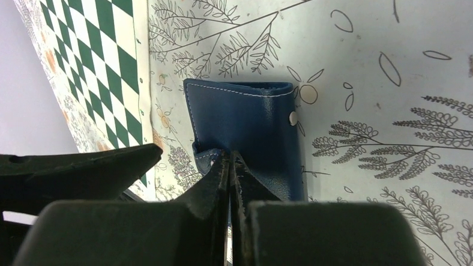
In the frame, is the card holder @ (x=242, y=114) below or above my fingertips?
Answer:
above
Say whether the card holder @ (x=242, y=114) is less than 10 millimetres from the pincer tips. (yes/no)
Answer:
no
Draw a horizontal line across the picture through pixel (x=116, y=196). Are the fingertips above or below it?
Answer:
above
